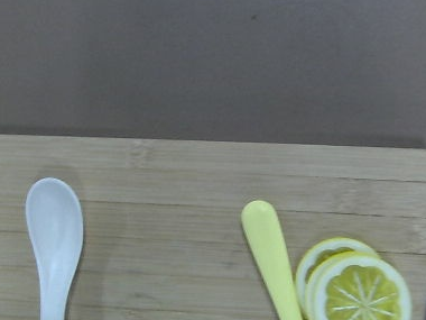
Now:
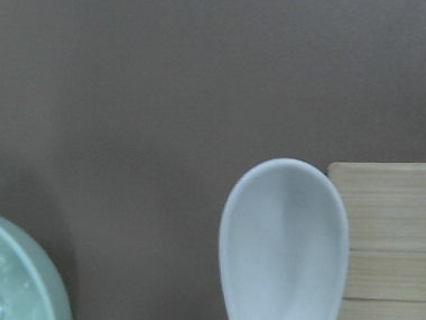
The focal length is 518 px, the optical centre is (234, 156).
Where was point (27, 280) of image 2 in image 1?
out of view
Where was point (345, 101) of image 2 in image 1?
out of view
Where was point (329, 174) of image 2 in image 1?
out of view
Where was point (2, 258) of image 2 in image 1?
out of view
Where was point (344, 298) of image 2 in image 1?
out of view
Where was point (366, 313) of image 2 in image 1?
out of view
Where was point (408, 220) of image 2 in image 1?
out of view
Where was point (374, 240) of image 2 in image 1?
out of view
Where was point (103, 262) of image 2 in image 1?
out of view
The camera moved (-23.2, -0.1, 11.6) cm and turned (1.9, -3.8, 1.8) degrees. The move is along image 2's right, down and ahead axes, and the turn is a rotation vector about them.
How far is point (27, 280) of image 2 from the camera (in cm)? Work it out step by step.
Match in image 1: out of view, so can't triangulate
Depth ≈ 26.9 cm
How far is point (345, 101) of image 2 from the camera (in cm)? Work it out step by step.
Match in image 1: out of view, so can't triangulate
Depth ≈ 26.2 cm
